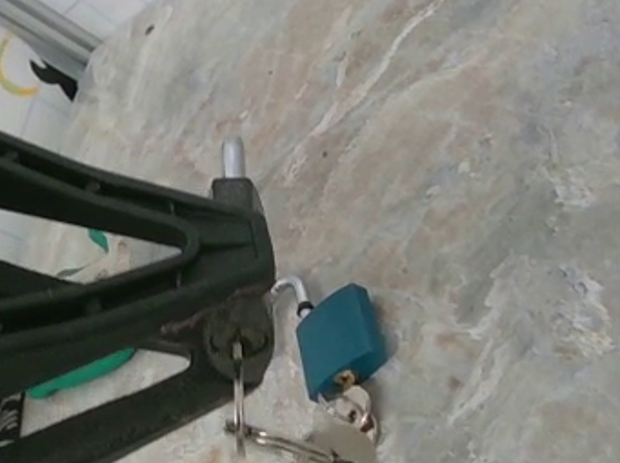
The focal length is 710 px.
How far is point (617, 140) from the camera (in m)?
0.234
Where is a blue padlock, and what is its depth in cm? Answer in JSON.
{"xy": [340, 338], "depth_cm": 27.8}
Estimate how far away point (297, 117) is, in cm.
39.9
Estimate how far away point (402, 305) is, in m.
0.279
